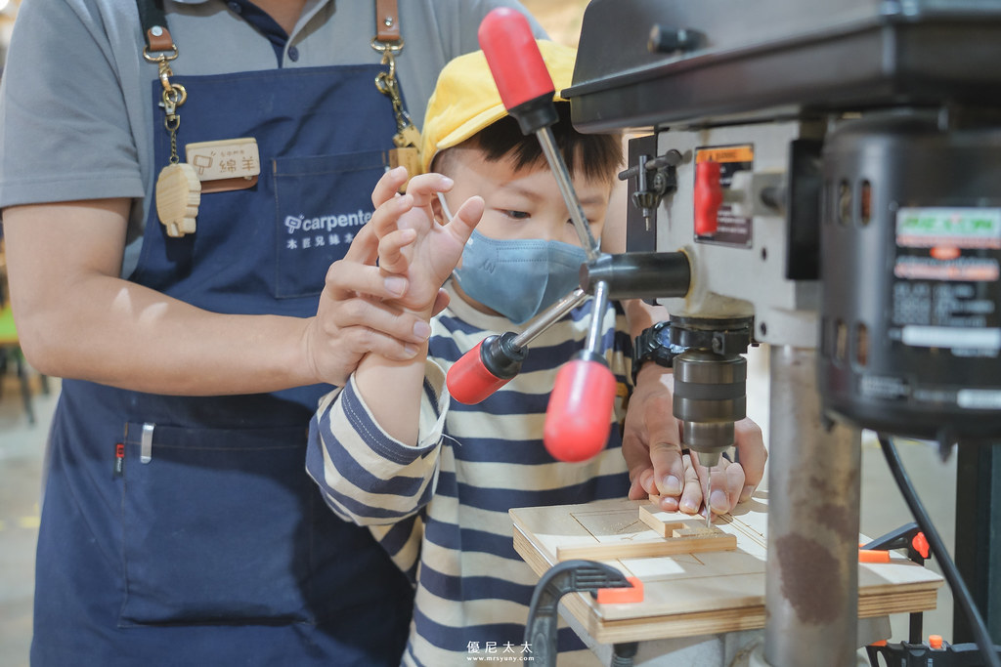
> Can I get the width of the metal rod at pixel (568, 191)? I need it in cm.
~0.9 centimetres
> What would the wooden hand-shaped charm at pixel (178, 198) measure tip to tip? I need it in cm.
~6.6 centimetres
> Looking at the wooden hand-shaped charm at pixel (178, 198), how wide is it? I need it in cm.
~3.9 centimetres
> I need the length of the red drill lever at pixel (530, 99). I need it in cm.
~17.7 centimetres
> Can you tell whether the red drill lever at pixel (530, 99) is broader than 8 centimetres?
Nope
